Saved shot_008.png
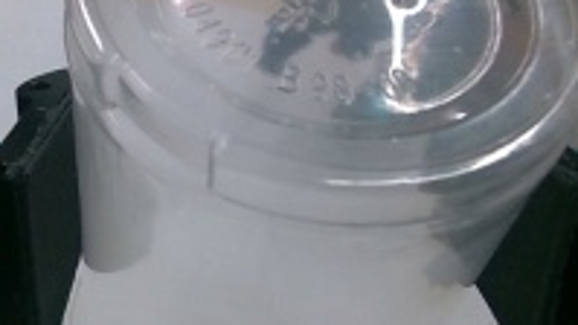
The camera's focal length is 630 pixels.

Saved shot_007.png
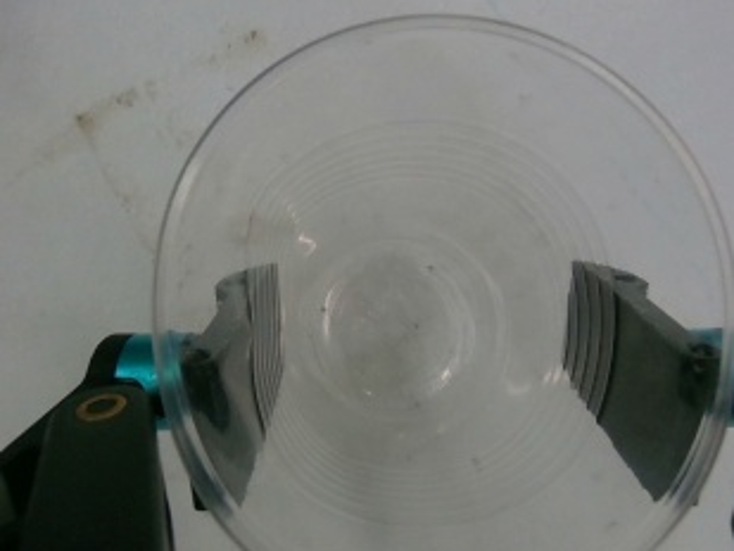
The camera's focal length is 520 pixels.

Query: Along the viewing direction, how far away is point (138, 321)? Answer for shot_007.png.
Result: 16.9 centimeters
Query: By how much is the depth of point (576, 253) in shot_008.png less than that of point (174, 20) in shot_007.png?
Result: 10.8 centimeters
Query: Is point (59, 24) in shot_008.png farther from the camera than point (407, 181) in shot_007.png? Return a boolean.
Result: true
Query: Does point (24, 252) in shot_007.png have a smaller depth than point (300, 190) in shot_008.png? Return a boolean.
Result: false
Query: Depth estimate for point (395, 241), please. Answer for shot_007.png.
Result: 17.7 centimeters
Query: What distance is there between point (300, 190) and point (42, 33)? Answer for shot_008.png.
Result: 53.8 centimeters
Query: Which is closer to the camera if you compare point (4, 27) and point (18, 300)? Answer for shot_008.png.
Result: point (18, 300)
